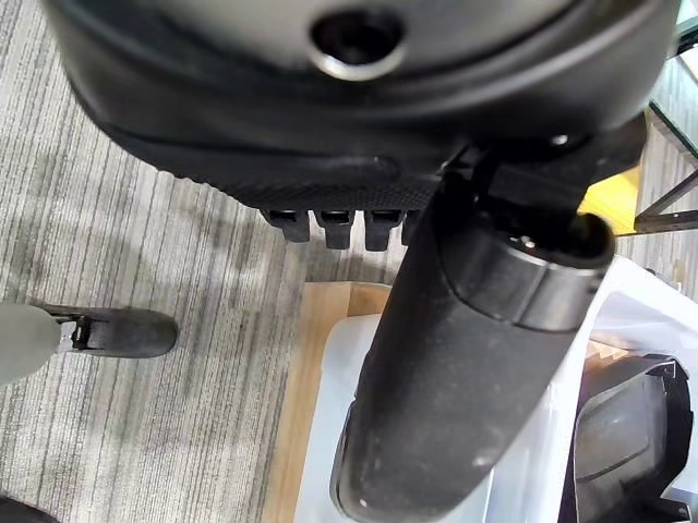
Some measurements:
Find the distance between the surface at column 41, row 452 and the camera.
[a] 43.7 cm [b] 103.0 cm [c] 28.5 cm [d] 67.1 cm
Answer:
[a]
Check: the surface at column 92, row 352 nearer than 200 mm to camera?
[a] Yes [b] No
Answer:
[b]
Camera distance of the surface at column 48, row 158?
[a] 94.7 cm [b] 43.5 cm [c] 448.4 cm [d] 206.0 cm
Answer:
[b]
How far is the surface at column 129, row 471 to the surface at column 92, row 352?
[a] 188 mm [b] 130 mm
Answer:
[a]
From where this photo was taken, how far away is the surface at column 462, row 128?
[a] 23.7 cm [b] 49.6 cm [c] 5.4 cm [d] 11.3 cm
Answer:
[c]
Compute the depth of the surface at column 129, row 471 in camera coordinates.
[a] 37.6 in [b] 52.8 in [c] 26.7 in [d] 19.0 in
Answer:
[d]
